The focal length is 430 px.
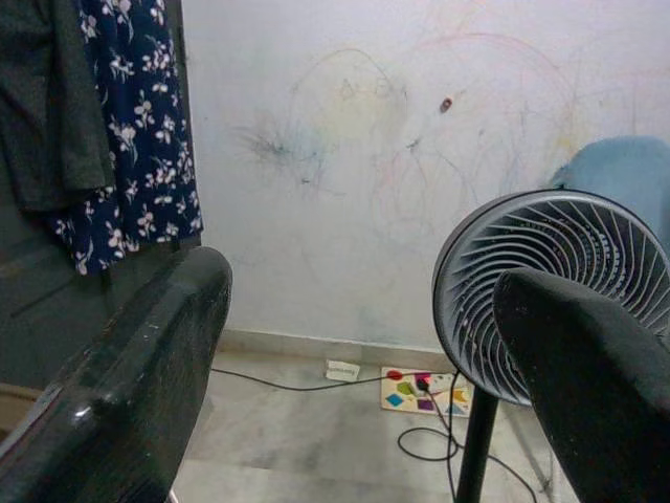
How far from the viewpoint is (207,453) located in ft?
3.371

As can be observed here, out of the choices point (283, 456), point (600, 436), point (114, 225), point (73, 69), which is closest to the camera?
point (600, 436)

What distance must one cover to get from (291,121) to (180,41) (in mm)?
361

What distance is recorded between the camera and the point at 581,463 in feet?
0.229

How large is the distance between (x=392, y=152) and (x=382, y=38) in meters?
0.290

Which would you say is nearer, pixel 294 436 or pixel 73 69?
pixel 73 69

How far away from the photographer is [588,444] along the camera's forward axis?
68 mm

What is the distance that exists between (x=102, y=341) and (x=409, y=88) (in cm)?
116.5

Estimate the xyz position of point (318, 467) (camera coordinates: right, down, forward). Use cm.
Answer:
(-4.7, 51.3, 100.3)

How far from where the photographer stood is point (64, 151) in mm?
667

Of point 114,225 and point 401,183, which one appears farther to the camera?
point 401,183

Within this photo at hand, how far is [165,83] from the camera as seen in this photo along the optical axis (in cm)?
91.8

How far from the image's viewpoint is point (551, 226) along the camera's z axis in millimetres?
461

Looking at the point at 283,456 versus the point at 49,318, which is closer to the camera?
the point at 49,318

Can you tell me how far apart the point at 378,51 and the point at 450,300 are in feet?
2.735

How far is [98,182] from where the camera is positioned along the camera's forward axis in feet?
2.300

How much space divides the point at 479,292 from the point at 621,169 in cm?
75.4

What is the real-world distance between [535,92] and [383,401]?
92.5cm

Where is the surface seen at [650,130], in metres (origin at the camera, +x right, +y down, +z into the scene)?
(0.788, -0.305, 1.067)

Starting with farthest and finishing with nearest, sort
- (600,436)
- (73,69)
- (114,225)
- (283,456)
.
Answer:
1. (283,456)
2. (114,225)
3. (73,69)
4. (600,436)

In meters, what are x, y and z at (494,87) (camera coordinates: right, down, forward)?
(0.402, -0.421, 1.088)

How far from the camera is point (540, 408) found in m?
0.083

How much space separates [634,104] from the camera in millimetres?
1054
